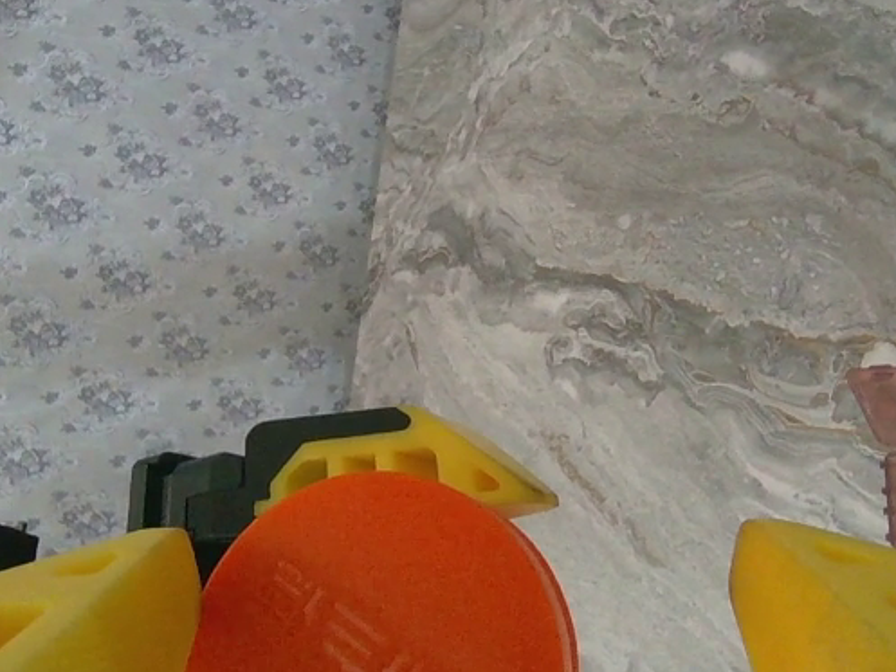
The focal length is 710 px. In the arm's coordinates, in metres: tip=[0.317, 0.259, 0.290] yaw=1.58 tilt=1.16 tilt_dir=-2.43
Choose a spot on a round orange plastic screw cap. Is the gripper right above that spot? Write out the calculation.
Round orange plastic screw cap: at (379, 599)
Going straight down, the gripper lands at: (464, 559)
Gap right in the image: about -0.003 m
Gap up in the image: about -0.005 m
Image right, in the arm's axes = (cos(yaw), sin(yaw)) = (cos(1.58), sin(1.58)) = (-0.009, 1.000)
Image up, in the arm's axes = (-sin(yaw), cos(yaw)) = (-1.000, -0.009)
Move = gap right * image right + gap up * image up = -0.003 * (-0.009, 1.000) + (-0.005) * (-1.000, -0.009) = (0.005, -0.003) m
Target = tip + move = (0.317, 0.259) + (0.005, -0.003) = (0.322, 0.256) m
Length of the move = sqrt(0.005^2 + (-0.003)^2) = 0.006 m
Lined up (within 0.02 m)? 0.006 < 0.02, so yes
